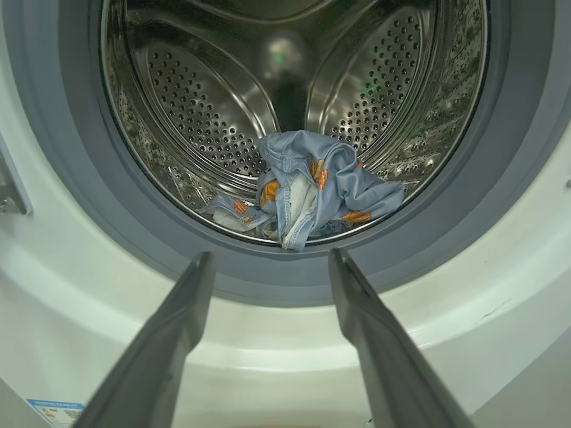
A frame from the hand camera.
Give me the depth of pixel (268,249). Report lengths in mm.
roughly 286 mm

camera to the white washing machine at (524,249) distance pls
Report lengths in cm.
roughly 22.9 cm

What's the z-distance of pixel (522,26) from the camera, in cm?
roughly 16.0 cm

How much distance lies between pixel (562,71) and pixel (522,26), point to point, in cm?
roughly 3.4 cm

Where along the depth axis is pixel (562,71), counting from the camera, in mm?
roughly 152 mm

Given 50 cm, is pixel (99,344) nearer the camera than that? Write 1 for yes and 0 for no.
1

